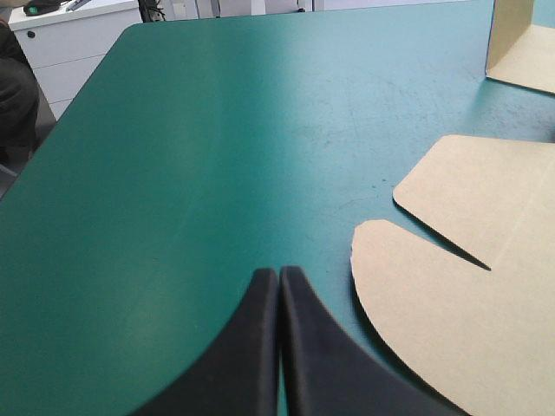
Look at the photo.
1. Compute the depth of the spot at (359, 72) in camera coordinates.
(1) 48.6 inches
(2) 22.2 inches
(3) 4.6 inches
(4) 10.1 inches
(2) 22.2 inches
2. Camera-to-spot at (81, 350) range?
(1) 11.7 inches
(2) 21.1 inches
(1) 11.7 inches
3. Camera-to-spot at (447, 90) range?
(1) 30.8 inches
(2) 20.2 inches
(2) 20.2 inches
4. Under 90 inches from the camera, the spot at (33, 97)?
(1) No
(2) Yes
(2) Yes
